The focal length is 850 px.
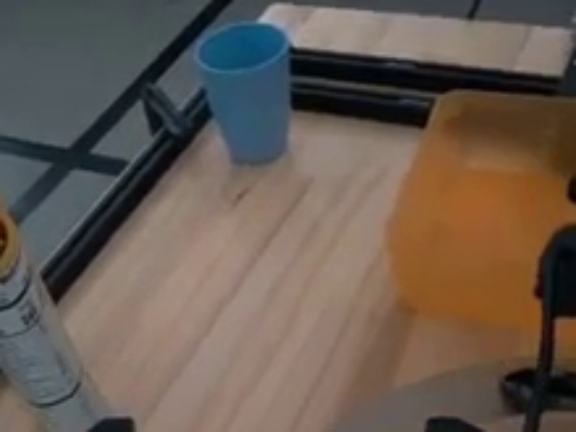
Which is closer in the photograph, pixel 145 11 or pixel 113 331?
pixel 113 331

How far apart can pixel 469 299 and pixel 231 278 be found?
18.4 centimetres

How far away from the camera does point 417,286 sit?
0.616 metres

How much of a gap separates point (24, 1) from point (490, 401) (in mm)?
3230

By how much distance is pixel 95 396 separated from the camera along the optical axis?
387 mm

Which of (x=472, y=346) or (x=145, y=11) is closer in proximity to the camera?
(x=472, y=346)

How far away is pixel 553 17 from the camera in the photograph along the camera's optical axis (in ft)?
9.101

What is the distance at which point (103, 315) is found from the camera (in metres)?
0.654

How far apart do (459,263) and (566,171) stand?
0.166m

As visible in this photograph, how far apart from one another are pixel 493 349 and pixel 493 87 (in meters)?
0.308

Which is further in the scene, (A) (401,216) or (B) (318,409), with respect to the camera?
(A) (401,216)

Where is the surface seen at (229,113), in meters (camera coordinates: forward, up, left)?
(0.753, 0.087, 0.053)

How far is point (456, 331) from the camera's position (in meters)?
0.604

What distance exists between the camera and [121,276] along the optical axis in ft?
2.255

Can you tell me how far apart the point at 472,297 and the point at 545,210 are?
12.5cm

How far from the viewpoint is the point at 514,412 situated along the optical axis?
544mm

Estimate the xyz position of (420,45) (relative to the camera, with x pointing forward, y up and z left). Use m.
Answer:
(0.898, 0.169, -0.131)

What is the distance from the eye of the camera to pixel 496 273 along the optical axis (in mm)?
595

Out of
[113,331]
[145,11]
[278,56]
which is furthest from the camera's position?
[145,11]

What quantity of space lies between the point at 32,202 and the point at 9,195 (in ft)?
0.328

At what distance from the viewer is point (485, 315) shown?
605 mm

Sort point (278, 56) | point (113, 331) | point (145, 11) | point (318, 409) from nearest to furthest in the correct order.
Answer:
point (318, 409) → point (113, 331) → point (278, 56) → point (145, 11)

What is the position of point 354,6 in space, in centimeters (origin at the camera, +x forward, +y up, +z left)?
(298.0, 69.4, -21.7)
